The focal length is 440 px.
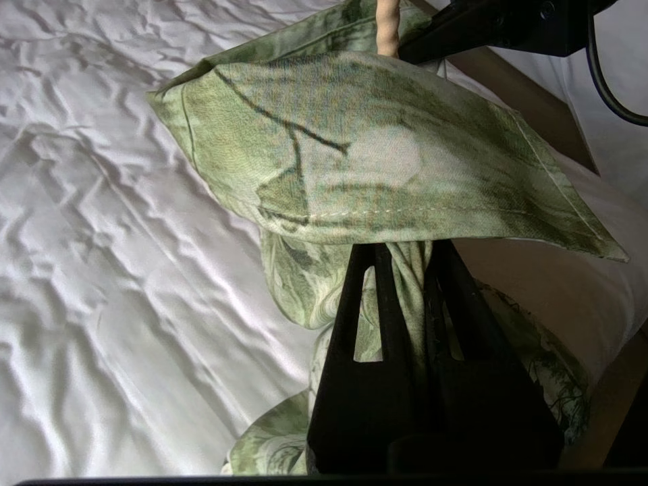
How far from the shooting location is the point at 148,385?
418 mm

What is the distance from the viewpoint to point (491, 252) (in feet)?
1.76

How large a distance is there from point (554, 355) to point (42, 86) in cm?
71.4

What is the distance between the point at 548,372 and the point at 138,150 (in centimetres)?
54.8

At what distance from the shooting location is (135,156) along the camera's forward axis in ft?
1.86

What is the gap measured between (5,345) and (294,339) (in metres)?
0.26

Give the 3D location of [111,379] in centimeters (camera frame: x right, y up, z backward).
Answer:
(-19.5, -12.6, -41.9)

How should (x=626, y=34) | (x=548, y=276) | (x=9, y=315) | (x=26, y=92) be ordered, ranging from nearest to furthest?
(x=9, y=315)
(x=548, y=276)
(x=26, y=92)
(x=626, y=34)

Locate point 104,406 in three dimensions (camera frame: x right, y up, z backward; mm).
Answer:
(-195, -146, -405)

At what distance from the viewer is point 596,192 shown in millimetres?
611

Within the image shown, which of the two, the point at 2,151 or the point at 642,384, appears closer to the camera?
the point at 642,384

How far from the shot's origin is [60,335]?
0.44 metres

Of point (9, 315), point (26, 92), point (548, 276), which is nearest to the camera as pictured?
point (9, 315)

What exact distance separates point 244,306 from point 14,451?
0.721 ft

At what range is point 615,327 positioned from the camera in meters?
0.51

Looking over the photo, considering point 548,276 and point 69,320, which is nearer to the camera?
point 69,320

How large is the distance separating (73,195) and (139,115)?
0.467ft

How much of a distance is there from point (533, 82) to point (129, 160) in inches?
43.49

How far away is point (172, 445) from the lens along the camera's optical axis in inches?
15.32

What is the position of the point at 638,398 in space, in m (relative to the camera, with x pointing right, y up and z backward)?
(0.345, -0.171, -0.451)

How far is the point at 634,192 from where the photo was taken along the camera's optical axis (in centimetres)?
103.2

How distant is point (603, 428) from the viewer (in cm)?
47.7

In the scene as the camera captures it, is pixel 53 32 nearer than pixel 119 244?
No
